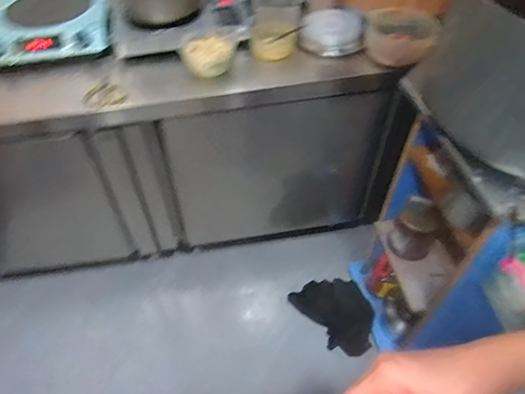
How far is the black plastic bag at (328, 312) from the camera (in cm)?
142.6
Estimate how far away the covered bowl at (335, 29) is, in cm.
111.8
